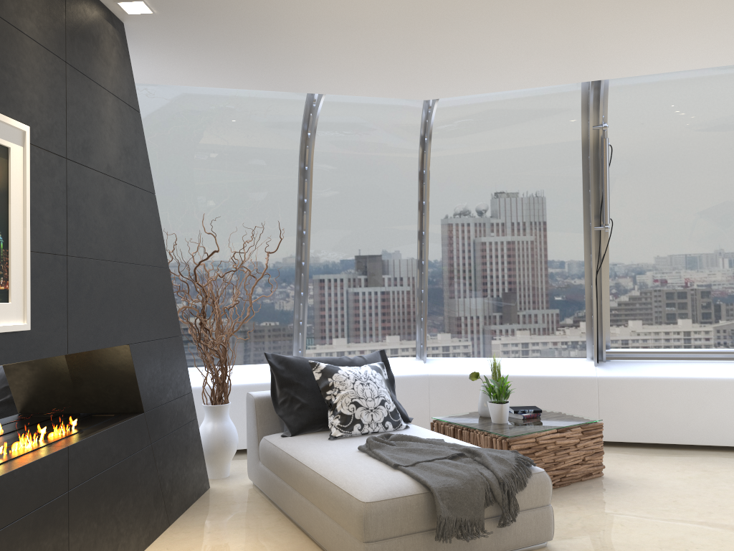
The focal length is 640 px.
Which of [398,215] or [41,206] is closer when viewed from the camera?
[41,206]

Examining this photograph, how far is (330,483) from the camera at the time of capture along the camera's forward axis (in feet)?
11.1

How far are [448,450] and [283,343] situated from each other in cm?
299

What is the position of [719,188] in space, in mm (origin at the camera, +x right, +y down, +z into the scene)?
(3066, -758, 5533)

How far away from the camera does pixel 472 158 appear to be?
6.04 m

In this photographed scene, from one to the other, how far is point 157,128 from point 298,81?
165 cm

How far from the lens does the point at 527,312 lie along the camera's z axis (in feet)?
20.6

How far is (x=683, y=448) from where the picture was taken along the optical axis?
5587mm

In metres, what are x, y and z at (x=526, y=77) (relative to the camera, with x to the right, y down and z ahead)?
(1.12, -1.39, 4.46)

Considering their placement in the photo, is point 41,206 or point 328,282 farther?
point 328,282

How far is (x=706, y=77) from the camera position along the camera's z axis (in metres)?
5.16

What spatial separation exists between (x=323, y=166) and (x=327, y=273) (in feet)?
3.39

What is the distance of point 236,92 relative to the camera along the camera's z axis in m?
5.35

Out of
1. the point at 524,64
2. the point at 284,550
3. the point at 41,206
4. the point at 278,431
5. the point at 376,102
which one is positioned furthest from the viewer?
the point at 376,102

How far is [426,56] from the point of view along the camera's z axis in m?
4.03

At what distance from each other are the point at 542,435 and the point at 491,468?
1270 mm

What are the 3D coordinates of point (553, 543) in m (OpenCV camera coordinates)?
(1.03, 1.48, 3.52)

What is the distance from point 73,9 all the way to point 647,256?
500 centimetres

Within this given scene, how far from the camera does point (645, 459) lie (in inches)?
206

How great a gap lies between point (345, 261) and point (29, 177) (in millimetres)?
3892

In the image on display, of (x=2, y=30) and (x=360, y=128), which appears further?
(x=360, y=128)

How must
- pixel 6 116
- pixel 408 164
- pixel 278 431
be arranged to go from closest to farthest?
pixel 6 116
pixel 278 431
pixel 408 164

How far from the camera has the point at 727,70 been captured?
509cm
